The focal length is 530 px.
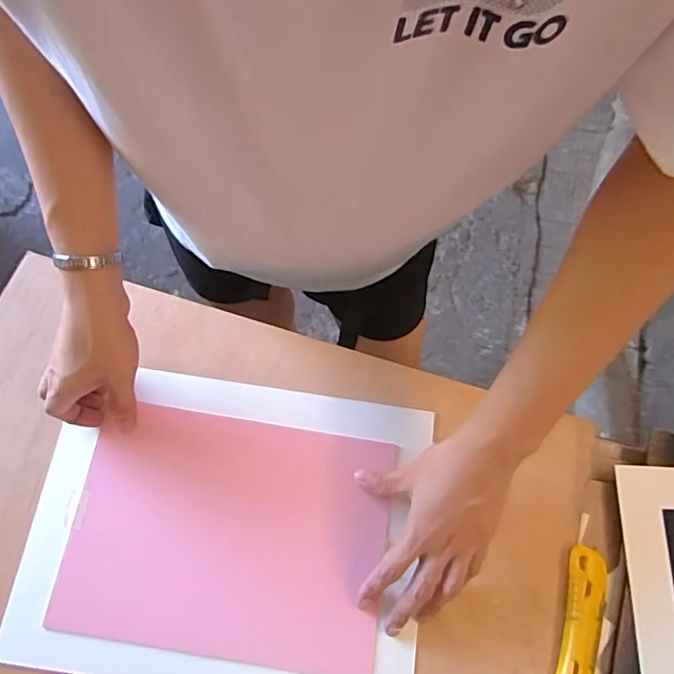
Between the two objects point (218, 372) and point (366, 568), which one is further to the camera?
point (218, 372)

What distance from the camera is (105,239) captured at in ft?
1.280

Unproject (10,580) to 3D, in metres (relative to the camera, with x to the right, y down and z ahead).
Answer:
(-0.279, 0.209, 0.416)

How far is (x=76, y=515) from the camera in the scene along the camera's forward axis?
1.434 feet

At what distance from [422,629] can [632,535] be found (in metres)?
0.210

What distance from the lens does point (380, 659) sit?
0.409 meters

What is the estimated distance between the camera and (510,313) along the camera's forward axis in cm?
144.3

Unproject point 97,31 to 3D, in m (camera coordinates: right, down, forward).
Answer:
(-0.118, -0.147, 0.271)

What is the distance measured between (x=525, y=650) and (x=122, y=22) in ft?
1.677

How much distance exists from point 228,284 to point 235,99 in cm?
33.7

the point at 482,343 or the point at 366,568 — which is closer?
the point at 366,568

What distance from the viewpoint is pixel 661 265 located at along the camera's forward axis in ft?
1.164

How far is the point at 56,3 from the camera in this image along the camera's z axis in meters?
0.262

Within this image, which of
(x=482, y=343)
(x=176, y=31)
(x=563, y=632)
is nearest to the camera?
(x=176, y=31)

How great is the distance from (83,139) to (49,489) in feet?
0.957

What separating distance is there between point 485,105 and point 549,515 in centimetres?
34.9

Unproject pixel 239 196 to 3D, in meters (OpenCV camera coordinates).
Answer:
(-0.071, -0.098, 0.390)

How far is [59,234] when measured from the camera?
14.65 inches

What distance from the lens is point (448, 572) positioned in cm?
40.3

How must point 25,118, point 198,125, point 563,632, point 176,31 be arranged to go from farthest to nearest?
point 563,632, point 25,118, point 198,125, point 176,31

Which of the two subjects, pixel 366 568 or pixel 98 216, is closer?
pixel 98 216

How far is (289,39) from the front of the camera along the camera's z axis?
259mm

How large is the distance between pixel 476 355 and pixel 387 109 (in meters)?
1.165
